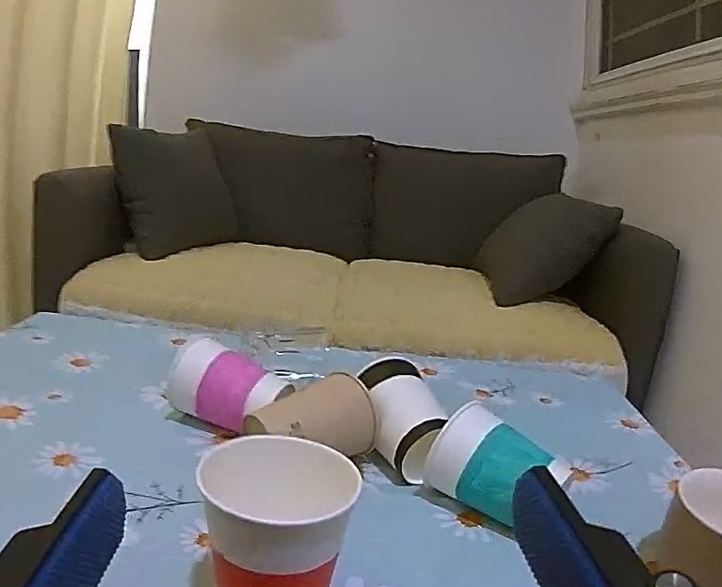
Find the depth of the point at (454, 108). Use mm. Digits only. 1575
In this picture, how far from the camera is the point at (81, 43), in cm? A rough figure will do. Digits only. 131
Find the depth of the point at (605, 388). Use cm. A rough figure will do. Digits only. 64
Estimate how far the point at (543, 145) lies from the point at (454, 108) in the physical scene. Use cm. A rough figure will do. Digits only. 30
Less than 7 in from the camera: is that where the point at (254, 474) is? no
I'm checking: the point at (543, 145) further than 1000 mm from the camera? yes
